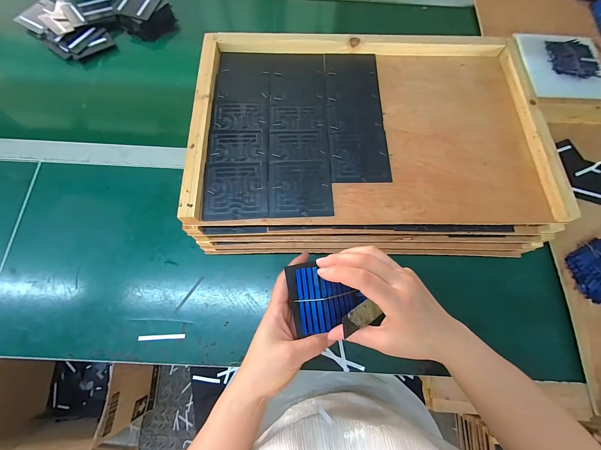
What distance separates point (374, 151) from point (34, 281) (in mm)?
535

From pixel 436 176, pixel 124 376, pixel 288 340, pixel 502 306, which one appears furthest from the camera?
pixel 124 376

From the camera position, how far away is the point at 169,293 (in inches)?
14.92

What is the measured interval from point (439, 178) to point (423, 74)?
0.601 ft

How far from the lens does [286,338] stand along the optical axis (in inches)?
10.72

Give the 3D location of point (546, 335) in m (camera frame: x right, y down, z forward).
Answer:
(0.358, 0.162, 0.369)

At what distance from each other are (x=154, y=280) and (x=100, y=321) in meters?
0.09

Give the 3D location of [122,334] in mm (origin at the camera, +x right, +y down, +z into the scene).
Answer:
(-254, 157, 362)

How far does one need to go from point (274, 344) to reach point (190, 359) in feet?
0.55

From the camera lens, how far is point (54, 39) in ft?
1.61

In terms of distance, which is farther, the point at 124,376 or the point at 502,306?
the point at 124,376

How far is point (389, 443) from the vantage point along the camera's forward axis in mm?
231

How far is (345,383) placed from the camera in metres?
0.40

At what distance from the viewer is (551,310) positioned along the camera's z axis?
0.38m

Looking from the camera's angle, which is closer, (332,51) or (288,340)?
(288,340)

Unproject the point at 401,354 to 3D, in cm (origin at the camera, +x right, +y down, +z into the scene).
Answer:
(9.7, 12.4, 24.3)

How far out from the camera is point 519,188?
0.34 m

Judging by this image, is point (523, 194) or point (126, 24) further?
point (126, 24)

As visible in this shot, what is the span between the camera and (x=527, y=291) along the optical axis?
1.262 ft

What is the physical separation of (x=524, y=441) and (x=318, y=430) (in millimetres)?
206

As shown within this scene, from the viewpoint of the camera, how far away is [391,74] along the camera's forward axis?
1.266 feet

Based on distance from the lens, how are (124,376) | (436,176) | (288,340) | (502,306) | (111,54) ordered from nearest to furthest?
(288,340)
(436,176)
(502,306)
(111,54)
(124,376)

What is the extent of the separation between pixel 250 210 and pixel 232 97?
17.9 cm
